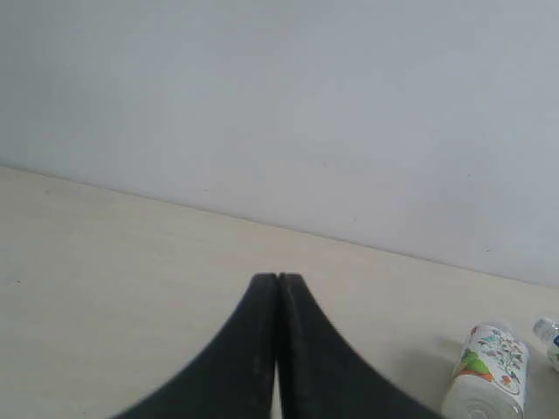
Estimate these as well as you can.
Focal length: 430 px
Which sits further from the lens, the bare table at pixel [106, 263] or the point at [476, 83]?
point at [476, 83]
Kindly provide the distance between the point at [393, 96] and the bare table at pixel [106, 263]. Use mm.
439
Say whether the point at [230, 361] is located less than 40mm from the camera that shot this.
no
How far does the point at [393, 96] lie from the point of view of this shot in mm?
617
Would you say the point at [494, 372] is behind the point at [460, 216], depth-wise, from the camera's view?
no
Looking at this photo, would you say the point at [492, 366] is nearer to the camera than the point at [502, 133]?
yes
